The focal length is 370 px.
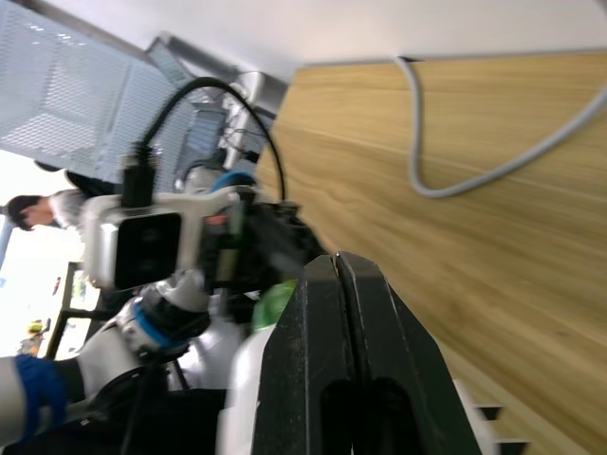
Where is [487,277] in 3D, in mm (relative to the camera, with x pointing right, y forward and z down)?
(148, 295, 42)

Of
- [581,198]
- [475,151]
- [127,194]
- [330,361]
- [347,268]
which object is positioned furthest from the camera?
[475,151]

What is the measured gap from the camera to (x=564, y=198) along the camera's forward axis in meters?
0.263

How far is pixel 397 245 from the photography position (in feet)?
1.255

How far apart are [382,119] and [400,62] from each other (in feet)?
0.226

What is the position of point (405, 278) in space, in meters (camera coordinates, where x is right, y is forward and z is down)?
(0.099, 0.363, 0.052)

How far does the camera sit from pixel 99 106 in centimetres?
120.5

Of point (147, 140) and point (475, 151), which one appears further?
point (475, 151)

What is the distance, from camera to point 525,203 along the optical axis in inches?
11.23

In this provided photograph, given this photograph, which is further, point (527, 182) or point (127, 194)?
point (527, 182)

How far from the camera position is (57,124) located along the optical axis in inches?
46.25

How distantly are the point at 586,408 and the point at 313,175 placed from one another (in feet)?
1.358

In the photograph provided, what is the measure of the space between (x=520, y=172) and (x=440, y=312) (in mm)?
133

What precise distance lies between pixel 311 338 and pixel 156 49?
103.9cm

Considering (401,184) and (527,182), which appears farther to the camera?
(401,184)

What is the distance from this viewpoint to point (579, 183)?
0.844ft

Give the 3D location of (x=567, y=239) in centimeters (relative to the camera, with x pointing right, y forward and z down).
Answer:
(18.5, 25.6, 1.0)

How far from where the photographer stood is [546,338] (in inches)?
9.89

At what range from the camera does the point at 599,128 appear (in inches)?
10.00

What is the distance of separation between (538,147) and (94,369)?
1.323 ft

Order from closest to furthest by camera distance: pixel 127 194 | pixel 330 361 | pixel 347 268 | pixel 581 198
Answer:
pixel 330 361, pixel 347 268, pixel 127 194, pixel 581 198

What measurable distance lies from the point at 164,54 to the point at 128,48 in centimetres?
38.1

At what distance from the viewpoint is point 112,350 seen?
322 mm
